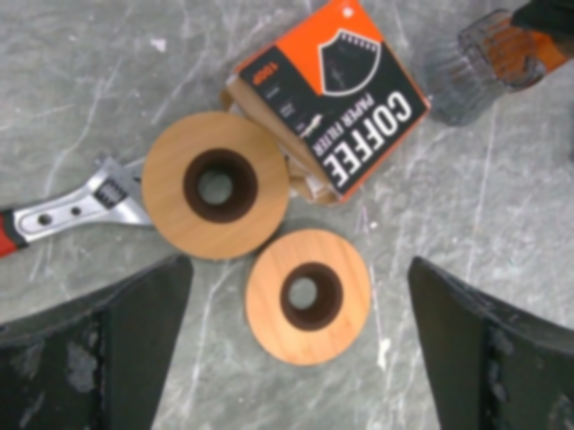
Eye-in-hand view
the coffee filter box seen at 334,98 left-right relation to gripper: right
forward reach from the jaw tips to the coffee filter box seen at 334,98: 204 mm
